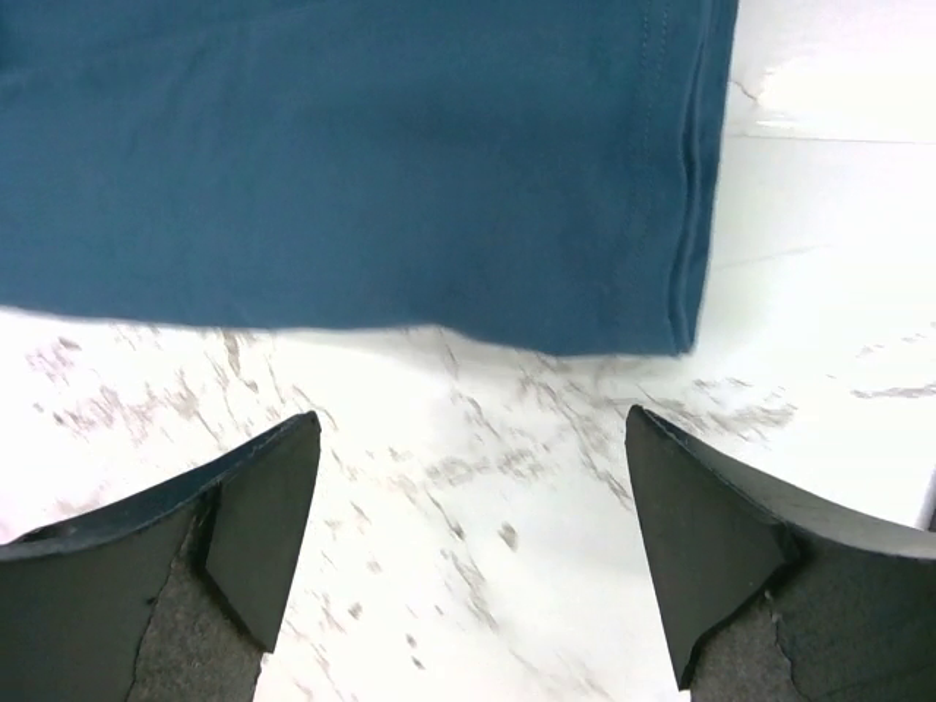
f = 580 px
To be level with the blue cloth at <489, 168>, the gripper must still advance 0.109 m.
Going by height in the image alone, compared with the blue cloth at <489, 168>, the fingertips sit lower.
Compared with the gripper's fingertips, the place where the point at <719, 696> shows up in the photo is lower.
